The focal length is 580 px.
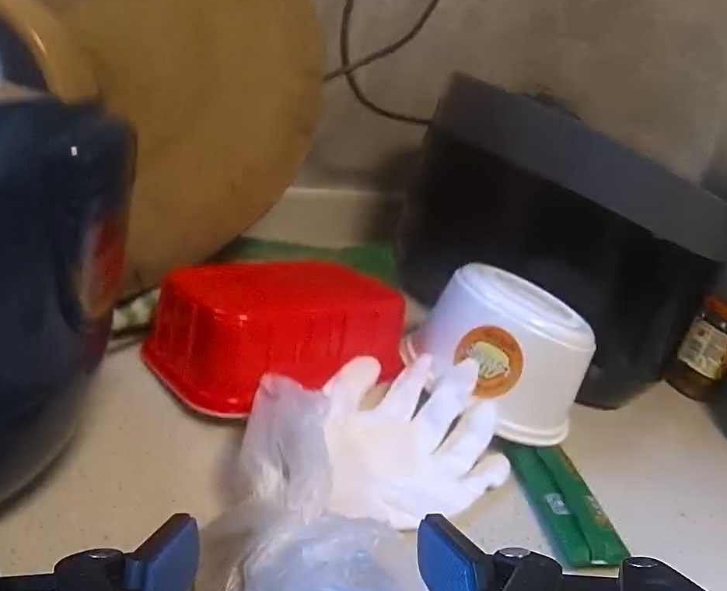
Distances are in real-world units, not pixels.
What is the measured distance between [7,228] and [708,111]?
757 millimetres

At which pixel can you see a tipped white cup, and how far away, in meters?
(514,353), 0.373 meters

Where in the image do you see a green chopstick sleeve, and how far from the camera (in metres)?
(560,513), 0.328 metres

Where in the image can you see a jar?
[708,346]

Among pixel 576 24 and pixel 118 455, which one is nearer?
pixel 118 455

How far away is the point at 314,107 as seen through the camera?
435 millimetres

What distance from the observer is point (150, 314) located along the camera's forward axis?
377 mm

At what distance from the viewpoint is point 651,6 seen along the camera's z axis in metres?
0.651

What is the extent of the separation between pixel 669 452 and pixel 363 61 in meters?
0.475

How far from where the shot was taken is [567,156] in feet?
1.500

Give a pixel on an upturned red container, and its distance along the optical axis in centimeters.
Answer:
[273,330], 32.8 centimeters

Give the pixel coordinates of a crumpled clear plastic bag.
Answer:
(304, 571)

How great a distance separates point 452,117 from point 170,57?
0.895 ft

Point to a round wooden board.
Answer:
(187, 104)

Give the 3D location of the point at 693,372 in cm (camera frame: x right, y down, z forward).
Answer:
(38.8, 7.5, 59.9)

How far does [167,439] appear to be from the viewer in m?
0.306

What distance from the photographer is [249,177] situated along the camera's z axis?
16.37 inches

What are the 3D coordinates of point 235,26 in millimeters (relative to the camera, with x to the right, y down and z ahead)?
(-88, -202, 390)

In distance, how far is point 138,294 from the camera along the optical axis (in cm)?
38.6

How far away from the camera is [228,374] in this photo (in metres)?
0.319

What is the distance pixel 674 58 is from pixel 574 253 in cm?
40.6

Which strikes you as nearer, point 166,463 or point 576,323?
point 166,463

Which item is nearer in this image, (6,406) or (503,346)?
(6,406)
